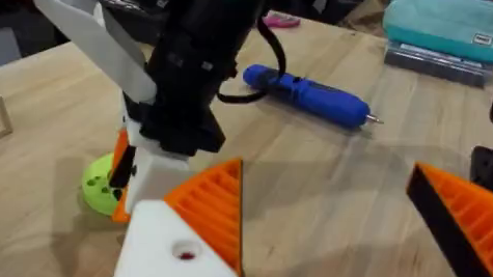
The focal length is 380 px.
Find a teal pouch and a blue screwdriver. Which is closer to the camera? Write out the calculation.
Teal pouch: pixel (459, 25), depth ≈ 73.7 cm
Blue screwdriver: pixel (329, 103), depth ≈ 53.7 cm
Compare the depths: 53.7 < 73.7
Closer: blue screwdriver
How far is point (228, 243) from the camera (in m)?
0.121
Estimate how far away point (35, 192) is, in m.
0.395
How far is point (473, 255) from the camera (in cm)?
12.2
